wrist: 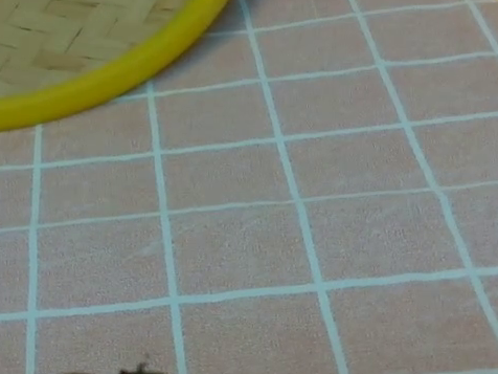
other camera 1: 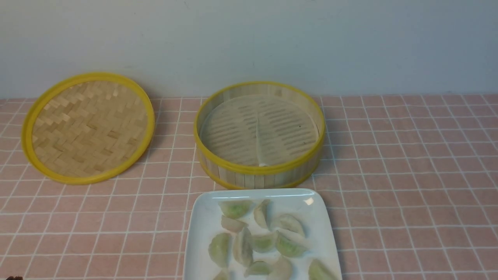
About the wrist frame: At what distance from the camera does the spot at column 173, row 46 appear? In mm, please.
392 mm
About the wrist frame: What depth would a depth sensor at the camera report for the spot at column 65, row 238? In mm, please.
325 mm
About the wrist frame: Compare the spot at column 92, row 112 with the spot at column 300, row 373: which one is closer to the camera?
The spot at column 300, row 373
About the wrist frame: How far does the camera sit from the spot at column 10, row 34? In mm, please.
401 mm
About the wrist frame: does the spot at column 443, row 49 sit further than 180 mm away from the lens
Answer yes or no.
Yes
